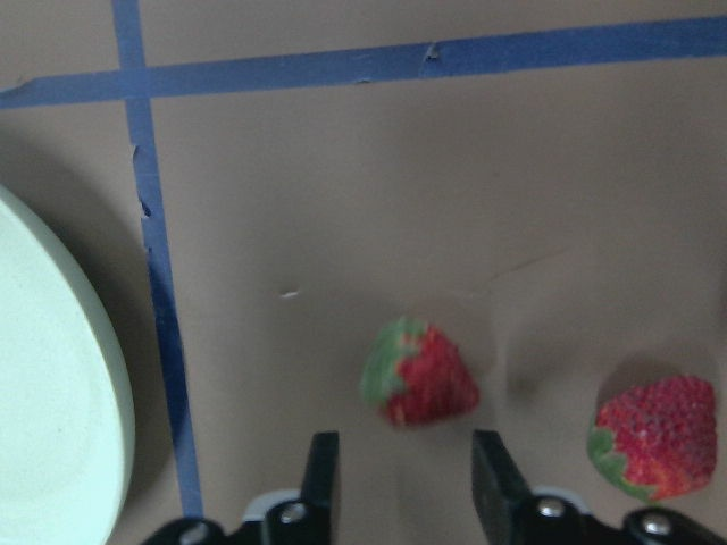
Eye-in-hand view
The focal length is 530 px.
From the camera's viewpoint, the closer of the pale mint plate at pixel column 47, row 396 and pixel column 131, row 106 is pixel column 131, row 106.
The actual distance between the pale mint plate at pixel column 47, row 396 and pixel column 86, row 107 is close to 114 millimetres.
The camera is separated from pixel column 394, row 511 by 191 millimetres.
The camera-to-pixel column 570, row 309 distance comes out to 161 millimetres.
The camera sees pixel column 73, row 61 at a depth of 180 millimetres.
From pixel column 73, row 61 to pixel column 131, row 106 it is 26 millimetres.
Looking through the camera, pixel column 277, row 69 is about 165 millimetres away.
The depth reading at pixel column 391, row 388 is 169 millimetres.
